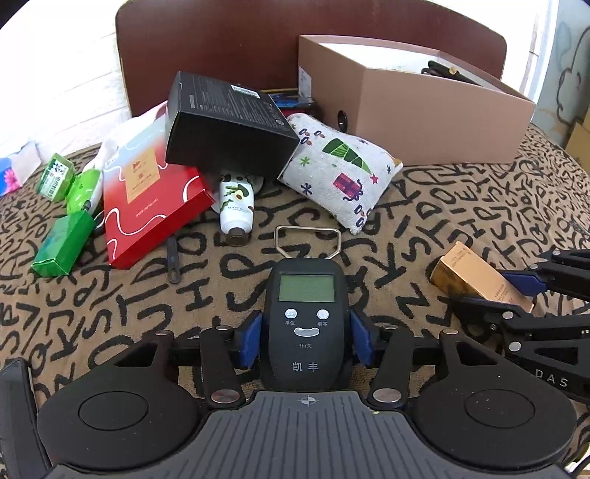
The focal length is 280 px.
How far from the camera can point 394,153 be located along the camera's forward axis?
0.289 meters

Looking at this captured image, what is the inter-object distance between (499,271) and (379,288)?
95 millimetres

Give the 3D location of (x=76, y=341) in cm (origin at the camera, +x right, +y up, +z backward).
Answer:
(-17.0, -6.7, -14.3)

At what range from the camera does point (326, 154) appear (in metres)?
0.218

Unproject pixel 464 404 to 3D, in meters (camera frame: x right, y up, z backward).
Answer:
(0.039, -0.038, -0.051)

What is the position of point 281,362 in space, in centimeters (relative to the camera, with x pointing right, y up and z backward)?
(-1.1, -5.3, -12.1)

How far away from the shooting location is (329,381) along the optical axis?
0.116 metres

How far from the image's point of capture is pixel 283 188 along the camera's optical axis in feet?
0.854

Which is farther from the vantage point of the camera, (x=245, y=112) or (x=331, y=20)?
(x=331, y=20)

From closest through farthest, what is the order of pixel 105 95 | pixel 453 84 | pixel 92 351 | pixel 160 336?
pixel 160 336
pixel 92 351
pixel 453 84
pixel 105 95

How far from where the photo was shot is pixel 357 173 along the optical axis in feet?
0.706

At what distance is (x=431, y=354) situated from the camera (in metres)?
0.090

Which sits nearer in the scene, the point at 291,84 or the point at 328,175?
the point at 328,175

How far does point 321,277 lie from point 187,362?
0.293ft

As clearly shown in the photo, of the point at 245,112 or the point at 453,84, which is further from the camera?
the point at 453,84

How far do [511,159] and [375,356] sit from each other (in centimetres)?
43.6

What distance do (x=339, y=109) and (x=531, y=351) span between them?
0.293 m

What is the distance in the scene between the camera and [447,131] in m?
0.276

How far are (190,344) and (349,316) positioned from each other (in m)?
0.082

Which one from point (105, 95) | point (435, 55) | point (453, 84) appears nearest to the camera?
point (453, 84)

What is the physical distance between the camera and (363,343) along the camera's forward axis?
0.359ft

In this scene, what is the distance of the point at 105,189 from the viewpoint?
0.703 ft

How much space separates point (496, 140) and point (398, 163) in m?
0.197
